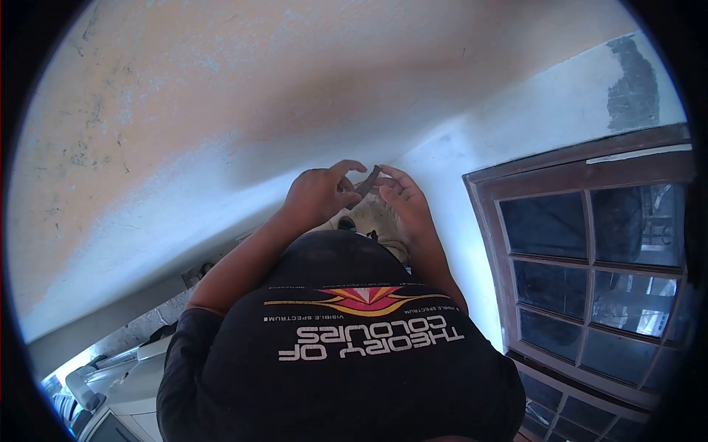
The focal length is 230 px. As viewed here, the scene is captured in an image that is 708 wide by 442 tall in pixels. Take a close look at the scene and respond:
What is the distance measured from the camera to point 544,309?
1.890ft

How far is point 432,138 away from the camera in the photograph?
0.761 metres

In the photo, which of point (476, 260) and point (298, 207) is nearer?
point (298, 207)

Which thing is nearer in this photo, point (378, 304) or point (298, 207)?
point (378, 304)

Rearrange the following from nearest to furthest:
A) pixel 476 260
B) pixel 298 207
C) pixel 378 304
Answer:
pixel 378 304
pixel 298 207
pixel 476 260

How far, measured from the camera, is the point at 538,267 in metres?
0.581

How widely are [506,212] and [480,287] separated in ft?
1.256

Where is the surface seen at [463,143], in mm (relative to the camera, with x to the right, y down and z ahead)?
(362, -288, 654)

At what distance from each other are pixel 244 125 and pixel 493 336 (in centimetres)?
126.6

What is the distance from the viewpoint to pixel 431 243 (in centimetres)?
34.7

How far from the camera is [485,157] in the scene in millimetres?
610

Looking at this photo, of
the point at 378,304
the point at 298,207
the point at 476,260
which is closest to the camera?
the point at 378,304

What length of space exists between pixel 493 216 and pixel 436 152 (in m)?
0.326

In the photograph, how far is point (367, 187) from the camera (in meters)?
0.372

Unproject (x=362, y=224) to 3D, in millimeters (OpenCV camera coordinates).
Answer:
(49, -35, 1393)

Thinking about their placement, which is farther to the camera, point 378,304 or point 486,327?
point 486,327

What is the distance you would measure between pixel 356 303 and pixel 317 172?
191mm

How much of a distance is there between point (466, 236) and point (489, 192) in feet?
0.802

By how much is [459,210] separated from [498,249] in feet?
0.739

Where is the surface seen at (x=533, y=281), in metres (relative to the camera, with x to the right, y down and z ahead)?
(0.643, 0.184, 0.614)

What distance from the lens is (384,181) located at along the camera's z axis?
1.270ft

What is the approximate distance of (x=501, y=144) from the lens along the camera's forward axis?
0.527m

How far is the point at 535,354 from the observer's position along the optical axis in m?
0.633
